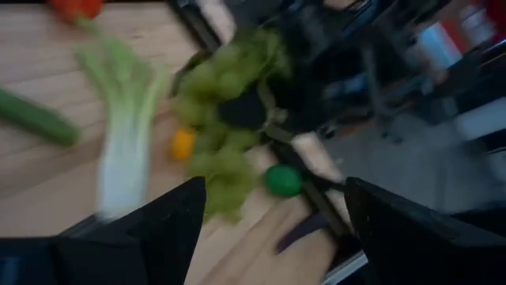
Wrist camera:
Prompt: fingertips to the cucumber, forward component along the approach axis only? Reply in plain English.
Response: Moving straight along its axis, the tool tip reaches the level of the cucumber after 222 millimetres.

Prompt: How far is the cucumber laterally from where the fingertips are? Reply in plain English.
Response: The horizontal offset in the image from the tool tip to the cucumber is 290 millimetres left.

